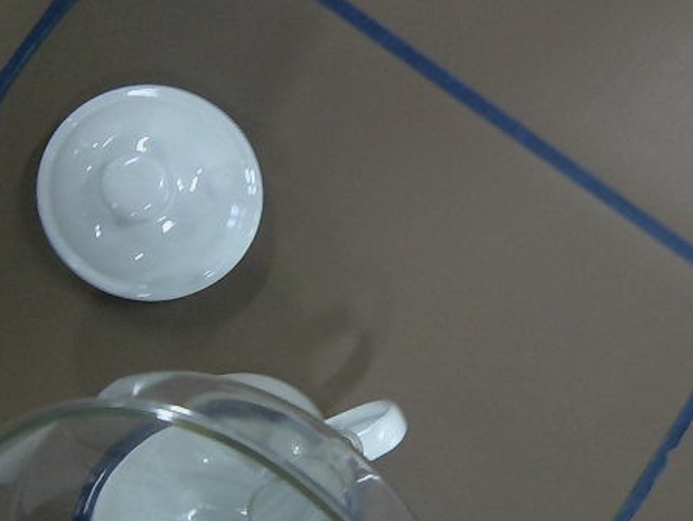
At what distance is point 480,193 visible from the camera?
384 mm

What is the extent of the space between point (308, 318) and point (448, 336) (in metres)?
0.075

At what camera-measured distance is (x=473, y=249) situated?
1.261ft

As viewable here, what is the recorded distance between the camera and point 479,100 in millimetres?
384

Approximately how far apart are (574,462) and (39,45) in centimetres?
35.2

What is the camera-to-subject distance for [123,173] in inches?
13.84

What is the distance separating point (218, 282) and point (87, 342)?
71mm

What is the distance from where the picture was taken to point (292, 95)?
378 mm

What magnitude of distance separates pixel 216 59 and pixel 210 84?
1.3 cm

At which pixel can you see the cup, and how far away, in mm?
(370, 425), 318 mm

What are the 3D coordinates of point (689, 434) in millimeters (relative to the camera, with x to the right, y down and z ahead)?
(191, 97, 392)

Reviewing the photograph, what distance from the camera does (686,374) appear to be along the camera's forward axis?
1.286 feet

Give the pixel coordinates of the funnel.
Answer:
(187, 503)

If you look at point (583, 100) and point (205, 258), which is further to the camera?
point (583, 100)

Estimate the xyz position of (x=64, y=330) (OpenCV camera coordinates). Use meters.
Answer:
(-0.141, 0.035, 0.371)

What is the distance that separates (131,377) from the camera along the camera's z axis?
1.219ft

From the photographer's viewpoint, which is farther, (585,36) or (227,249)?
(585,36)

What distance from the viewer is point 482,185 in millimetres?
385

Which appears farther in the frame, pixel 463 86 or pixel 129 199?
pixel 463 86
